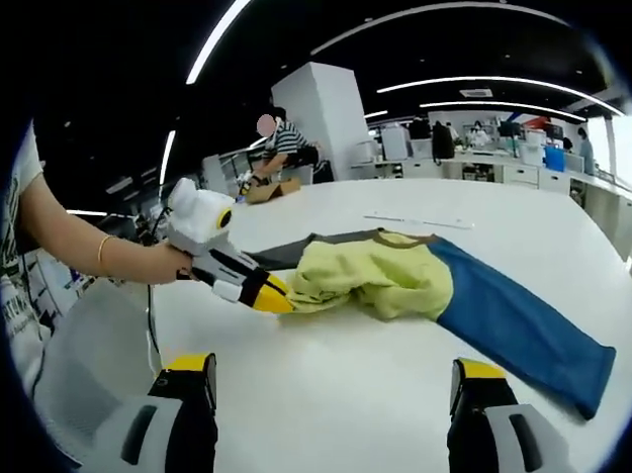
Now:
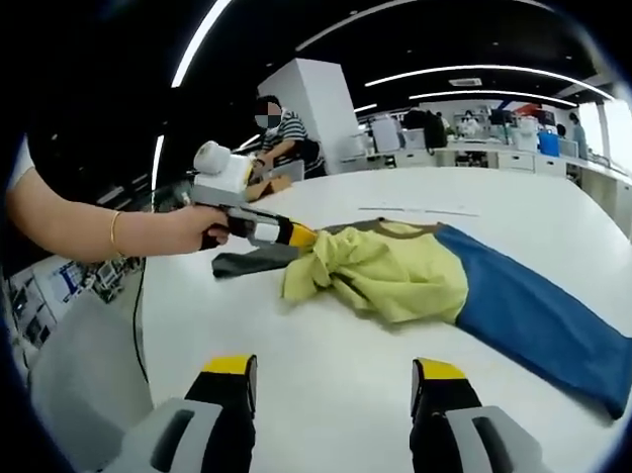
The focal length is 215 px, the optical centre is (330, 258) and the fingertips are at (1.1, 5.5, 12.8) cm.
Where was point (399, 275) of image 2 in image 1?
[393, 280]
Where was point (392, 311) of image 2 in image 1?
[385, 310]
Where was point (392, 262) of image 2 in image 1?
[388, 268]
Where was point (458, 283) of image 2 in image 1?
[444, 288]
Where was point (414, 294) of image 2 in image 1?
[404, 296]
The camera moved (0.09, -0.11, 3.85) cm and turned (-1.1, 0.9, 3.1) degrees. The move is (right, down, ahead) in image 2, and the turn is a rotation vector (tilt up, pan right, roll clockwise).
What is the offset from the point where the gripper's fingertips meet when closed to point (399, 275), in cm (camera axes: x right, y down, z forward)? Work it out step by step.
Same point in image 1: (393, 280)
Lens distortion: small
With the camera's turn undone = (393, 280) rotated by (1.1, -0.9, -3.1) degrees = (390, 272)
Shift in x = 390 - 399 = -9 px, too small to triangulate
Depth ~ 21.5 cm
Right of the camera ~ 7.3 cm
Down from the camera ~ 1.8 cm
Offset = (right, down, depth) - fingertips = (7.3, 1.8, 21.5) - (1.1, 5.5, 12.8) = (6.2, -3.7, 8.7) cm
If I closed now, would that point be between the fingertips? no
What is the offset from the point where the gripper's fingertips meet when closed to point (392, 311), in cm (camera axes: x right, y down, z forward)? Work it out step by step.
Same point in image 1: (385, 310)
Lens distortion: small
With the camera's turn undone = (385, 310) rotated by (1.1, -0.9, -3.1) degrees = (384, 303)
Shift in x = 384 - 392 = -8 px, too small to triangulate
Depth ~ 19.4 cm
Right of the camera ~ 6.0 cm
Down from the camera ~ 5.1 cm
Offset = (right, down, depth) - fingertips = (6.0, 5.1, 19.4) - (1.1, 5.5, 12.8) = (4.9, -0.4, 6.6) cm
If I closed now, would that point be between the fingertips? no
